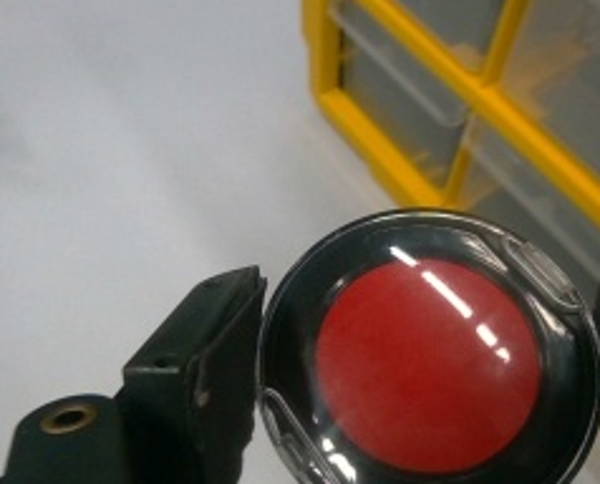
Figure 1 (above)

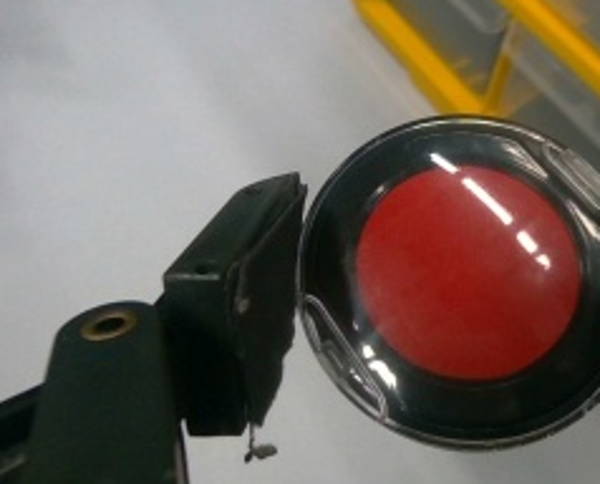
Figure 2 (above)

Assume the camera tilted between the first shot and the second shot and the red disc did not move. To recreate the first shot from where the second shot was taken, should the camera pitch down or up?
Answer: up
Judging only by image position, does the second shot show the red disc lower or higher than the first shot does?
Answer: higher
